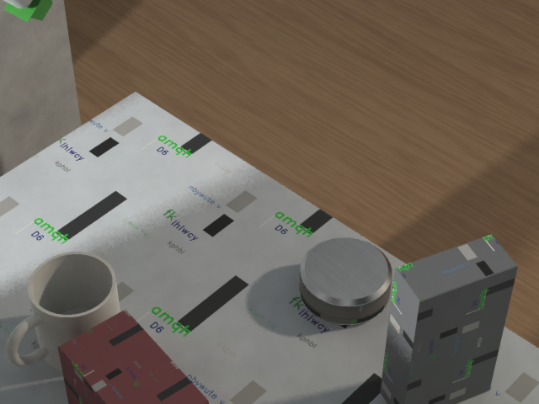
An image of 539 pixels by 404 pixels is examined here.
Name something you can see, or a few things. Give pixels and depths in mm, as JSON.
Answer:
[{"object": "mug", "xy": [65, 295], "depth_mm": 1077}]

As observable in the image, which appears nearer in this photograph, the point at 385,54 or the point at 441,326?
the point at 441,326

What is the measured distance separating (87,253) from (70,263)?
0.019 meters

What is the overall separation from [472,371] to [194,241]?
0.312 meters

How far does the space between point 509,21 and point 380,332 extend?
187.9cm

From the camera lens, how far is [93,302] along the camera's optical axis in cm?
108.9

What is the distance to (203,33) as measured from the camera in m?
2.776

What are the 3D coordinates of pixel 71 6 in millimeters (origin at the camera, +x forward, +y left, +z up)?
(2849, 477, 471)

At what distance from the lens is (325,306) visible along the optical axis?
42.20 inches

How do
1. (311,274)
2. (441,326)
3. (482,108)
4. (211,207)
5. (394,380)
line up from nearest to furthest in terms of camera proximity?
(441,326), (394,380), (311,274), (211,207), (482,108)

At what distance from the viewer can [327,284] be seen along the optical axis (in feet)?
3.530

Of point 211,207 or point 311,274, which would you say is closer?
point 311,274

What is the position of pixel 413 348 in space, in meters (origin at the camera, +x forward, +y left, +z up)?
(0.935, -0.114, -0.115)

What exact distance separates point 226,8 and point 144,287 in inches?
71.30

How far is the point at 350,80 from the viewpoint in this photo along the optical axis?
8.709 ft

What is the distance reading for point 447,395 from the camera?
100.8 cm

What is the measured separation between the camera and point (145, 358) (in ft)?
3.148

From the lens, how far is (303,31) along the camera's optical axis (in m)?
2.783
